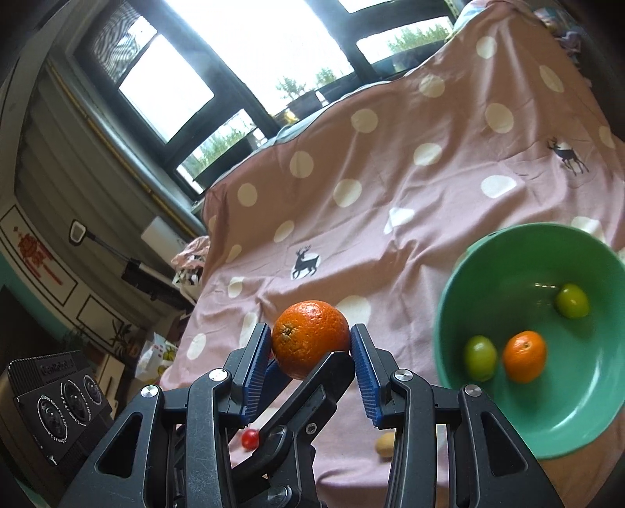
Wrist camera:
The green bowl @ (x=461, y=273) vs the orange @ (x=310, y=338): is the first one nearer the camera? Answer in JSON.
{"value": false}
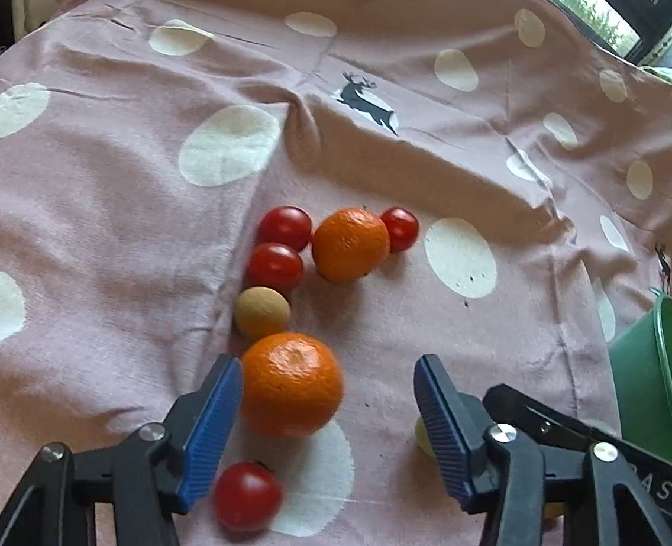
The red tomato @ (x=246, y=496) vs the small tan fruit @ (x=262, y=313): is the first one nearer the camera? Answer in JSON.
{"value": true}
